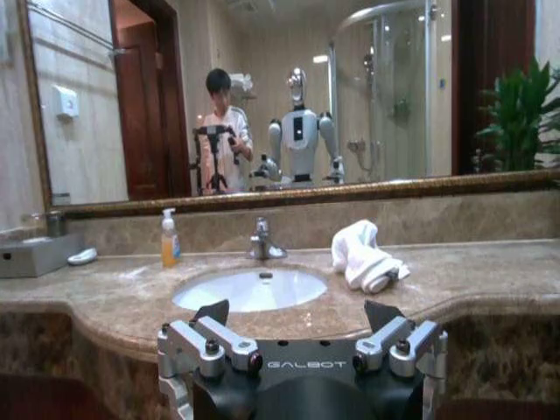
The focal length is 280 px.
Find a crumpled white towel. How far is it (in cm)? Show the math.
Position in the image: (363, 257)
Opposite edges: (341, 229), (385, 287)
Size in the image = sqrt((385 - 341)**2 + (287 - 229)**2) = 73 px
Real size ~ 17.1 cm
Distance = focal length * real size / size in the image = 280 * 17.1 / 73 = 65.6 cm
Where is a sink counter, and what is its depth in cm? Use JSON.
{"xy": [490, 271], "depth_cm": 68.2}
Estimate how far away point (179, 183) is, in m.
2.567
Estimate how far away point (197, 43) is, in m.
2.498
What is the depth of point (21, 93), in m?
1.199
